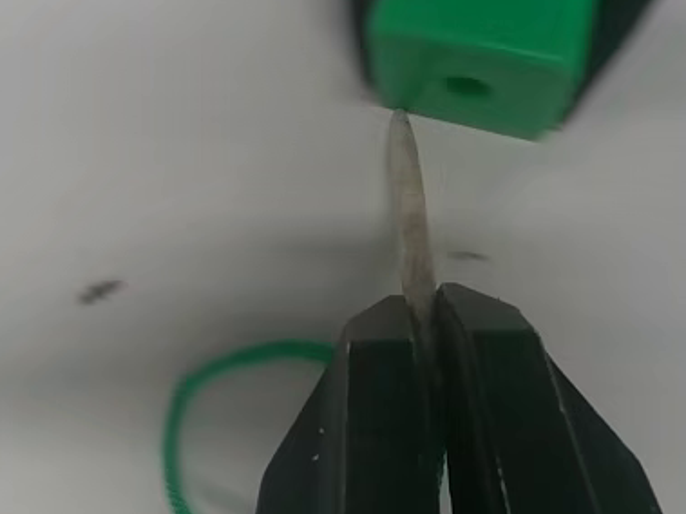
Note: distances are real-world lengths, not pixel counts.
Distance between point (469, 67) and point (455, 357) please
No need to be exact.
Around 4 cm

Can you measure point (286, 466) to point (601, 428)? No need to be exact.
Around 3 cm

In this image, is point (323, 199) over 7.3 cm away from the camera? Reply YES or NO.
YES

